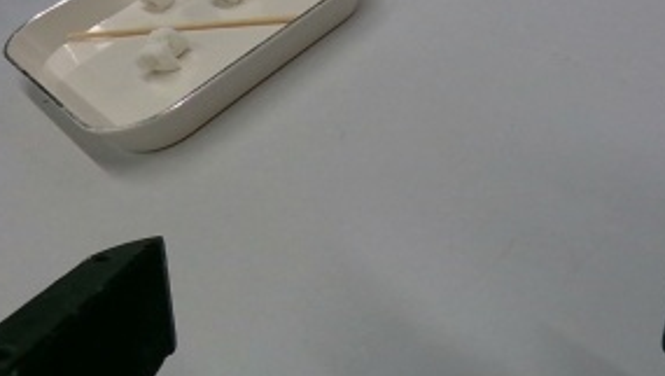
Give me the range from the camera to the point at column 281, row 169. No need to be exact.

Somewhere near 19 cm.

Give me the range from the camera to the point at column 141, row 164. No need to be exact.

Somewhere near 21 cm.

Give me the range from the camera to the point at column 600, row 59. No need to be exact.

Somewhere near 18 cm.

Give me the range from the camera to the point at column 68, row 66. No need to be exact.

Somewhere near 28 cm.

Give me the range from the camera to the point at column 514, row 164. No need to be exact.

Somewhere near 16 cm.

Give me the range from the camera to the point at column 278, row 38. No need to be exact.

Somewhere near 22 cm.

